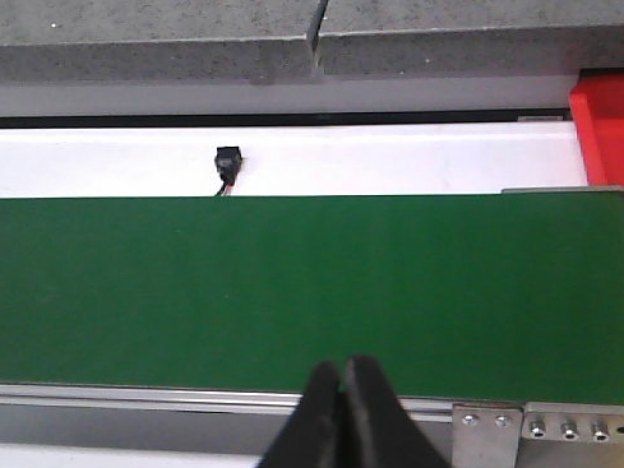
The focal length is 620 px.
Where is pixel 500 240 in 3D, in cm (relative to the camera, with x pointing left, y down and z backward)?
(-11.2, 0.4, -36.5)

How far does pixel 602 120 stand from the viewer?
53.0cm

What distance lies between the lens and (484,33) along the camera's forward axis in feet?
1.60

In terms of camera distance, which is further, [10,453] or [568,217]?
[10,453]

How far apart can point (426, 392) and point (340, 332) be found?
5.9 cm

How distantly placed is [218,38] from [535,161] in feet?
0.94

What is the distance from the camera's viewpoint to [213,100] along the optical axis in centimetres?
59.9

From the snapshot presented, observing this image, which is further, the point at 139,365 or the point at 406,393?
the point at 139,365

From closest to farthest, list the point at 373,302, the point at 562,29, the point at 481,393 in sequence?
the point at 481,393 → the point at 373,302 → the point at 562,29

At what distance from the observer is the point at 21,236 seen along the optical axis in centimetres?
43.2

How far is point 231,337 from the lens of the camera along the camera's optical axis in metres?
0.35

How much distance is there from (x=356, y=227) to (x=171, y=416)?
6.05 inches

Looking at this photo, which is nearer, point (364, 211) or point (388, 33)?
point (364, 211)

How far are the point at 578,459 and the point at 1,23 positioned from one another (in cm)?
61.3

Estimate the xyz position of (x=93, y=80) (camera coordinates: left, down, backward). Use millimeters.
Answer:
(202, -142, -598)

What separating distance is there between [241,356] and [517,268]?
0.528ft

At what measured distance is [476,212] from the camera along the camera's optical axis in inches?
15.12

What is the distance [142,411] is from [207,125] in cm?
34.2

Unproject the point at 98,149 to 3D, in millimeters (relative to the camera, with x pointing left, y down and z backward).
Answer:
(204, -81, -615)

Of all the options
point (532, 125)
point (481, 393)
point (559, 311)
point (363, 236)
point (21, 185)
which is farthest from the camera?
point (21, 185)

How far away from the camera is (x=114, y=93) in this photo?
2.011 feet

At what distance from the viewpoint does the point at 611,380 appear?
0.29m

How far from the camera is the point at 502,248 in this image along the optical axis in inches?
14.18
